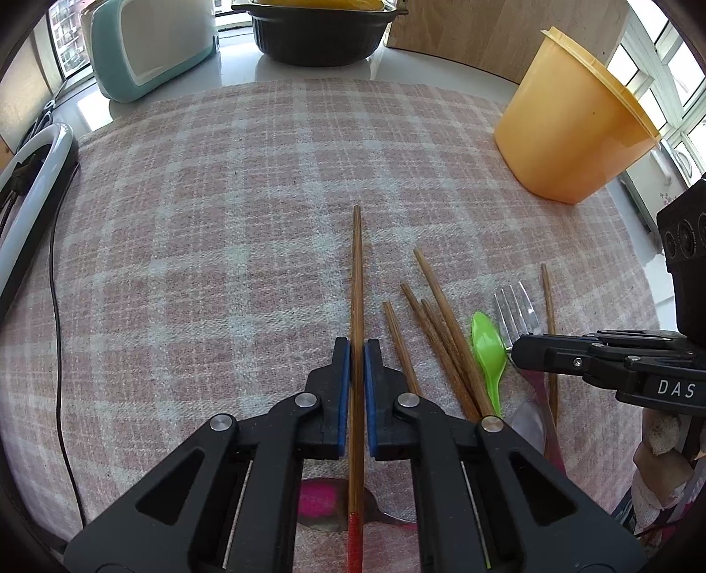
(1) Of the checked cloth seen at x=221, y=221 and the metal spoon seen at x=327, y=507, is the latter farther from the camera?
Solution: No
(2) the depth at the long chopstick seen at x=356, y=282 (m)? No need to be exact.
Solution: 0.14
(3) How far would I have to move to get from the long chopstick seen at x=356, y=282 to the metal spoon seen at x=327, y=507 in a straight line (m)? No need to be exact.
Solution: 0.11
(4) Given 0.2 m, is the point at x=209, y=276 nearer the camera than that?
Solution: Yes
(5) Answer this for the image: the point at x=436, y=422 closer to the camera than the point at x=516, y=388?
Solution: Yes
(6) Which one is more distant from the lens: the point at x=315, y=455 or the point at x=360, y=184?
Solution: point at x=360, y=184
